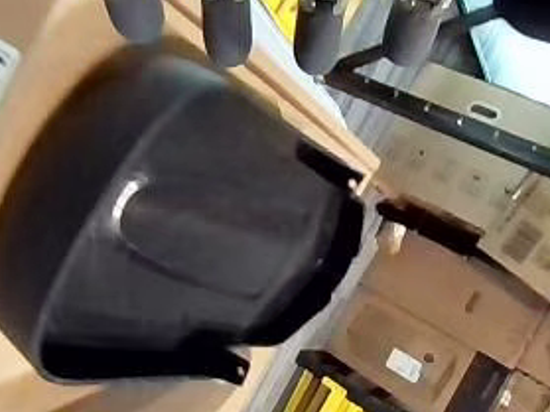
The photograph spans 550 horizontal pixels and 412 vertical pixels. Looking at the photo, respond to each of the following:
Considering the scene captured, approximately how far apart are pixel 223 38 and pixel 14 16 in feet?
0.331

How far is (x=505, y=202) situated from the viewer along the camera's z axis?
1366 millimetres

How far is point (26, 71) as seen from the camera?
214mm

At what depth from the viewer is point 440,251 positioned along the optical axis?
1800 mm

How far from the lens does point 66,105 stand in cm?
22.7

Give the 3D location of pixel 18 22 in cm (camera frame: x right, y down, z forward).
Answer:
(-8.7, -6.2, 21.2)

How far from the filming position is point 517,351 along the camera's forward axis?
1.664 m

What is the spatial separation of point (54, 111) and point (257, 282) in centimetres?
17.6

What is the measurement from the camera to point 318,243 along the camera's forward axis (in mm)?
397

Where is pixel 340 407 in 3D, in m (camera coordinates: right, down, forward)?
(0.184, 0.577, 1.727)

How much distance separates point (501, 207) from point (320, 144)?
1.102m

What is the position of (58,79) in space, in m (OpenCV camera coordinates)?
(-0.078, -0.045, 0.222)

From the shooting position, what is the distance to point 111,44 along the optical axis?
231mm

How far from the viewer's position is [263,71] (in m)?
0.331

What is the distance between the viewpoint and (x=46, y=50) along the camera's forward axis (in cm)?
21.5
